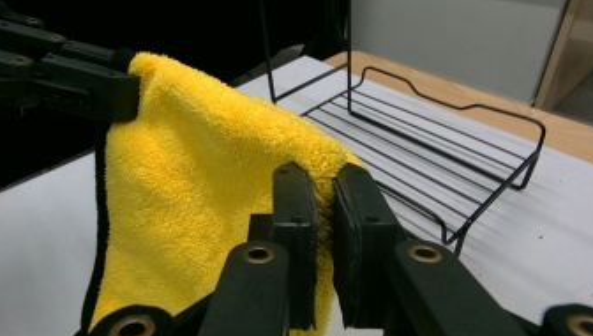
How far is the spot at pixel x=247, y=262 from where the picture was taken? Give it in inches. Roughly is fine. Leave out the unit. 3
Range to the spot at pixel x=547, y=303? Give it in inches. Roughly is fine. Leave out the unit. 10
Please compare the spot at pixel x=565, y=209 and the spot at pixel x=336, y=168 and say which is nearer to the camera. spot at pixel x=336, y=168
Is the spot at pixel x=579, y=16 nearer than 77 inches to the camera or not? Yep.
camera to the spot at pixel x=579, y=163 longer than camera to the spot at pixel x=117, y=280? Yep.
